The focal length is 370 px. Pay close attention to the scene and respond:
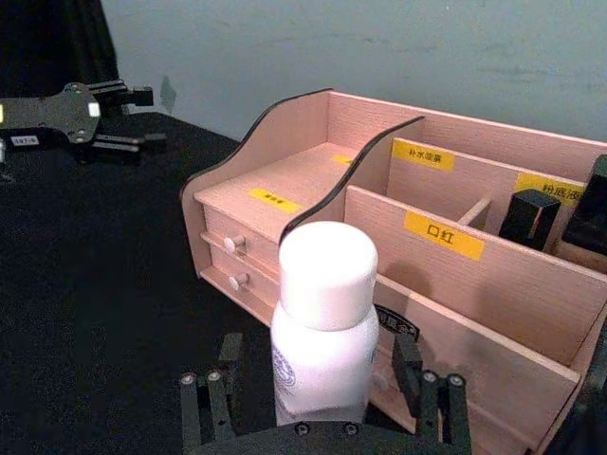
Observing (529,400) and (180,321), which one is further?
(180,321)

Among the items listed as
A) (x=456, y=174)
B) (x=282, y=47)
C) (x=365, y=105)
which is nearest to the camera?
(x=456, y=174)

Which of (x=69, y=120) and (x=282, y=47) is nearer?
(x=69, y=120)

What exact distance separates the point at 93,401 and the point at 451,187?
287 millimetres

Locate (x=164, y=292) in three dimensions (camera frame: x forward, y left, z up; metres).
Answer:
(0.329, 0.120, -0.057)

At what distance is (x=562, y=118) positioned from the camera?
1.068 ft

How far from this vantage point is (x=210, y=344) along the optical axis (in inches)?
11.02

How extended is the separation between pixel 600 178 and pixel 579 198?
0.01m

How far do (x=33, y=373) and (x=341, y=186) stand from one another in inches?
9.99

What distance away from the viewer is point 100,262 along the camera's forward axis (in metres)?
0.37

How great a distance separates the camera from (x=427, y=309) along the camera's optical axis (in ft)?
0.61

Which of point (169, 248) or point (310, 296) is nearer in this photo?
point (310, 296)

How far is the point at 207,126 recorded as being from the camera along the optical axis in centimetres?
73.3

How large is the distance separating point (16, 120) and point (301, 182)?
24.1cm

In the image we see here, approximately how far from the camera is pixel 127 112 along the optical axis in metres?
0.96

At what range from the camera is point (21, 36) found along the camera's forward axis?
0.77 meters

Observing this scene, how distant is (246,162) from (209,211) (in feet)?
0.19

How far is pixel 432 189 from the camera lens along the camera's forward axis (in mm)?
285

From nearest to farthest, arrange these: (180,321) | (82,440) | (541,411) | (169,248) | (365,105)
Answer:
(541,411) < (82,440) < (180,321) < (365,105) < (169,248)

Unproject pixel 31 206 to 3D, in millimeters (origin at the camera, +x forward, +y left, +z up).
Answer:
(469, 341, 27)

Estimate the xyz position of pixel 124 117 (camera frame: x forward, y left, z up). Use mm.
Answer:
(812, 386, 242)

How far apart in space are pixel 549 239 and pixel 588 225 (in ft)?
0.15

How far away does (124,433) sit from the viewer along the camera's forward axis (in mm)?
224
